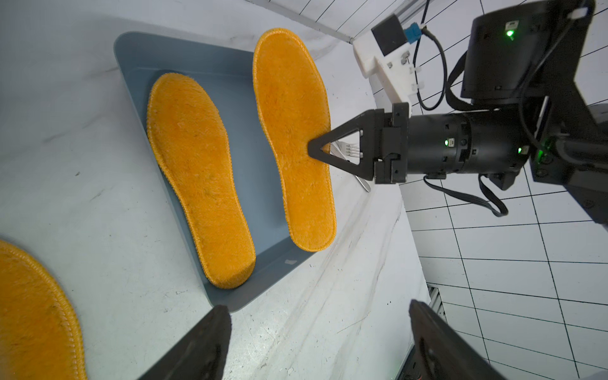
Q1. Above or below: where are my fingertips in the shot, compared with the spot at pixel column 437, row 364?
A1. above

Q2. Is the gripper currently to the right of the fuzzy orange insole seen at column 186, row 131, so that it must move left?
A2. yes

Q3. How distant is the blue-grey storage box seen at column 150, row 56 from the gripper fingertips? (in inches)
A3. 10.9 inches

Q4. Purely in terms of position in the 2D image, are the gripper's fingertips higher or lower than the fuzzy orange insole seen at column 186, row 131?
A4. lower

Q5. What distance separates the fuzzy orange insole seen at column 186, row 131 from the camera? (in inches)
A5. 8.9 inches

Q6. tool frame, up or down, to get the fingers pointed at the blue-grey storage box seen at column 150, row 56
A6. up

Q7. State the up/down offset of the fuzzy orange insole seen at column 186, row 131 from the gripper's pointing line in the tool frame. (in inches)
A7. up: 1.5 inches

